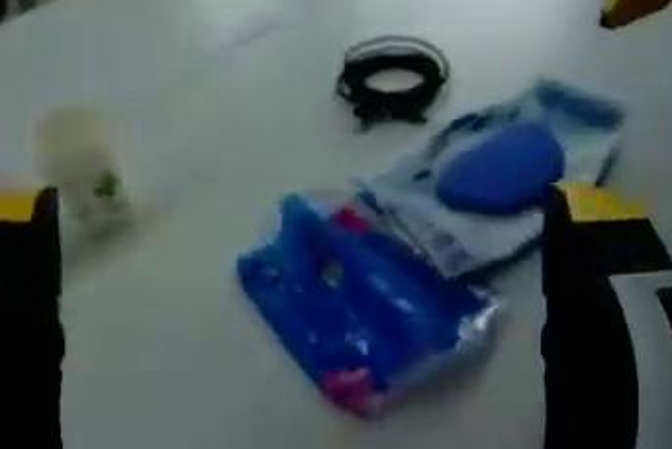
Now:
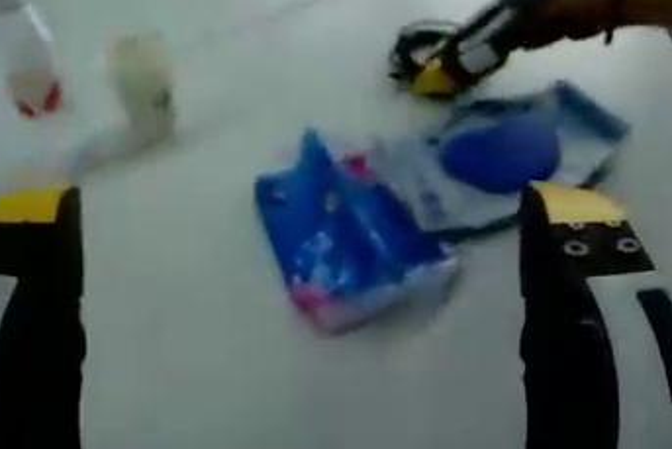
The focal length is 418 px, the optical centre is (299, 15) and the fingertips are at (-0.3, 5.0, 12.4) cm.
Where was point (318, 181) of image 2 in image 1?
[312, 251]
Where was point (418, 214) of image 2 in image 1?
[436, 262]
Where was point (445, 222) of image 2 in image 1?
[469, 262]
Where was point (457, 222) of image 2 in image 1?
[482, 259]
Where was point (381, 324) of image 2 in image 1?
[429, 391]
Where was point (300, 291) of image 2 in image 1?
[328, 382]
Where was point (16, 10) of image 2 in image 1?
out of view
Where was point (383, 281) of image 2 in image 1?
[424, 351]
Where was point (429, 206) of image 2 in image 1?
[446, 250]
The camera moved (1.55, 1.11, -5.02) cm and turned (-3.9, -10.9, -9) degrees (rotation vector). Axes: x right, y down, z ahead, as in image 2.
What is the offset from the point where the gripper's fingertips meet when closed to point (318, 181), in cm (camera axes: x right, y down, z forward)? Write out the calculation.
Match in image 1: (312, 251)
Lens distortion: too large to triangulate
Estimated depth ≈ 26.9 cm
Right of the camera ≈ 1.3 cm
Down from the camera ≈ 11.3 cm
Offset = (right, down, depth) − fingertips = (1.3, 11.3, 26.9) − (-0.3, 5.0, 12.4) = (1.6, 6.3, 14.5) cm
Between the fingers? no
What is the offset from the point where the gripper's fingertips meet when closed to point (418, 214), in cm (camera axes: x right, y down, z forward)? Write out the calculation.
Match in image 1: (436, 262)
Lens distortion: noticeable, but triangulation still works here
Corrected for the turn = (436, 262) rotated by (3.9, 10.9, 9) degrees = (482, 267)
Parallax in x = 482 − 418 = 64 px
Pixels from centre = 482 − 299 = 183 px
Depth = (focal length × move right − pixels from centre × move ahead) ÷ parallax = (418 × 1.55 − 183 × (-5.02)) ÷ 64 = (647.9 − (-918.66)) ÷ 64 = 1566.56 ÷ 64 = 24.5 cm
Right of the camera ≈ 7.9 cm
Down from the camera ≈ 13.1 cm
Offset = (right, down, depth) − fingertips = (7.9, 13.1, 24.5) − (-0.3, 5.0, 12.4) = (8.2, 8.1, 12.1) cm
Between the fingers? no
